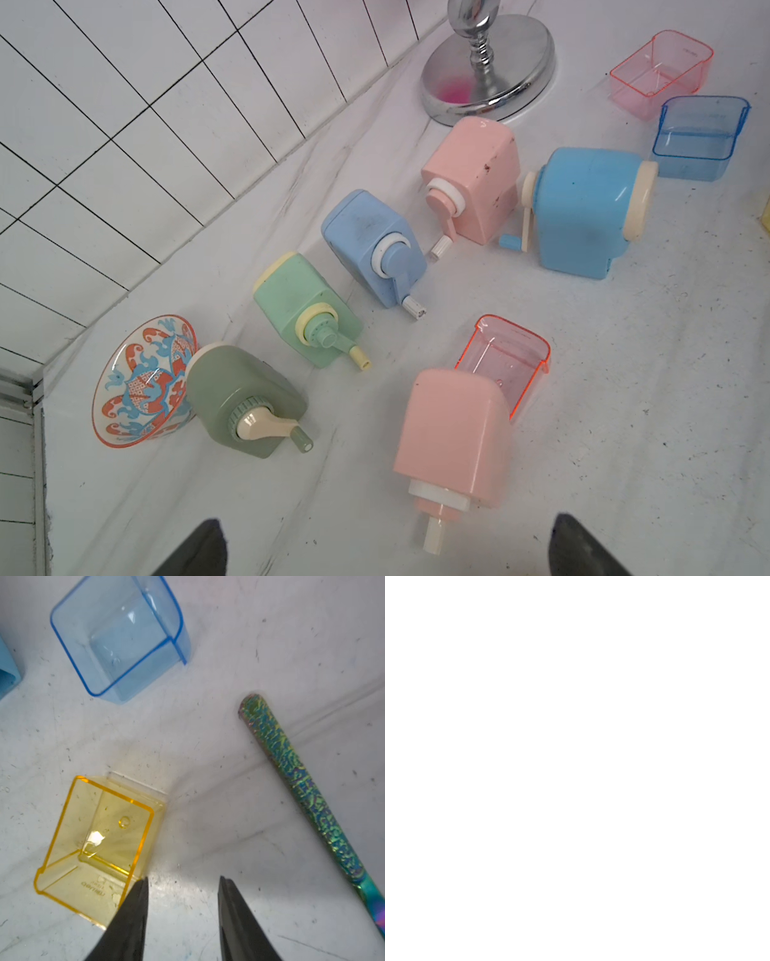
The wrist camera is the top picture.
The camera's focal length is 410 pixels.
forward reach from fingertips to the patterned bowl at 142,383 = 28 centimeters
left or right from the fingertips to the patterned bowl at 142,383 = left
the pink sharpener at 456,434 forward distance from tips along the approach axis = 11 centimeters
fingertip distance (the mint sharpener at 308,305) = 23 centimeters
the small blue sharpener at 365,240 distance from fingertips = 24 centimeters
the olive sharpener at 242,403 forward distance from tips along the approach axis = 17 centimeters
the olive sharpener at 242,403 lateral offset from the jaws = left by 9 centimeters
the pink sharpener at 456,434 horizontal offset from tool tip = right by 5 centimeters
